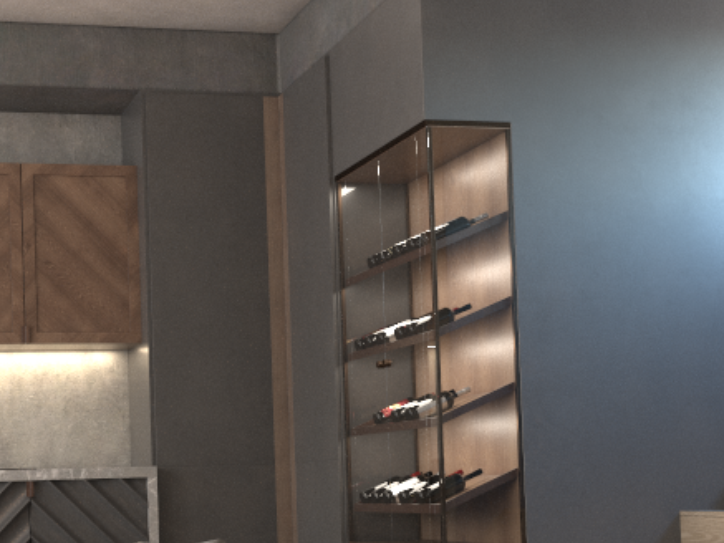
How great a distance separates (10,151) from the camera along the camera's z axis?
7.26m

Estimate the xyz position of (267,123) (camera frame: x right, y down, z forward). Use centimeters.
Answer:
(-46, -71, 722)

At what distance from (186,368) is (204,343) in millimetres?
150

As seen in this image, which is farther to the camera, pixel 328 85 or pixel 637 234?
pixel 328 85

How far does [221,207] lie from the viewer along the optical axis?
7.07 metres

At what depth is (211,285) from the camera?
699cm

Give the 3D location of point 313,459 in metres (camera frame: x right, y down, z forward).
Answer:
(-0.22, 0.86, 6.68)

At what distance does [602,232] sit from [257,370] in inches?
76.6

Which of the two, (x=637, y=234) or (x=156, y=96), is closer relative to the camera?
(x=637, y=234)

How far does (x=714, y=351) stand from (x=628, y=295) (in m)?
0.42

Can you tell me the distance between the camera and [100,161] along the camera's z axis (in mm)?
7413

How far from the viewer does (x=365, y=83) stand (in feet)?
20.3

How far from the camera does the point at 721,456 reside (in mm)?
5857

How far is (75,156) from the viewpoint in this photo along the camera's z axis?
737cm

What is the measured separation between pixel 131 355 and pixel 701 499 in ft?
9.40

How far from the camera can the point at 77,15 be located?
22.5ft

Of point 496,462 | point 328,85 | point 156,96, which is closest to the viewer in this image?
point 496,462

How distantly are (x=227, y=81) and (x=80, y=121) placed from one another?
31.9 inches

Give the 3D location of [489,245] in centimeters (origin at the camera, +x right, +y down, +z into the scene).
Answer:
(47, -9, 564)

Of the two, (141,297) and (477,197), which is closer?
(477,197)

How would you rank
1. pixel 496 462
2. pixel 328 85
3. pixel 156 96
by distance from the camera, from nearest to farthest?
pixel 496 462 < pixel 328 85 < pixel 156 96

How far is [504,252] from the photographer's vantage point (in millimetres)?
5659

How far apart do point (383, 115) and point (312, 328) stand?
1.18 metres
